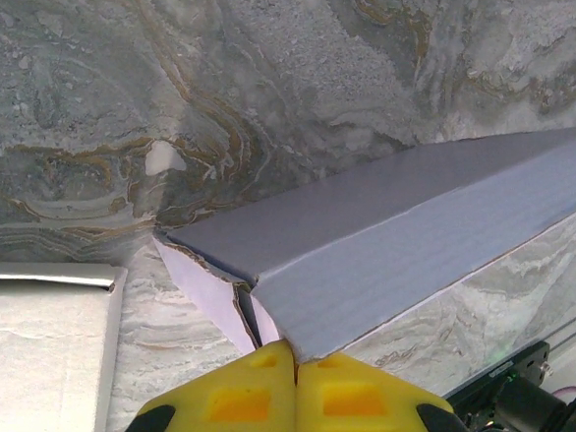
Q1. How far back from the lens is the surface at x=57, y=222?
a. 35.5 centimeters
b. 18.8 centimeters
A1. b

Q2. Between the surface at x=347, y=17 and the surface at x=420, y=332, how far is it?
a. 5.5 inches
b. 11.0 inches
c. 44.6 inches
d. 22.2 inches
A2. b

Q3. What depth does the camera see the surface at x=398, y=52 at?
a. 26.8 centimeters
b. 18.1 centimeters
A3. a

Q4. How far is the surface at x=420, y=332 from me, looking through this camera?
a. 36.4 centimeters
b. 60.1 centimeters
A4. a

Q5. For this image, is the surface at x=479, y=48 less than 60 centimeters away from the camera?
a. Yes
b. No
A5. a

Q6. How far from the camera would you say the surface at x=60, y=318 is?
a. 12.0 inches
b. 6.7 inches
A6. b

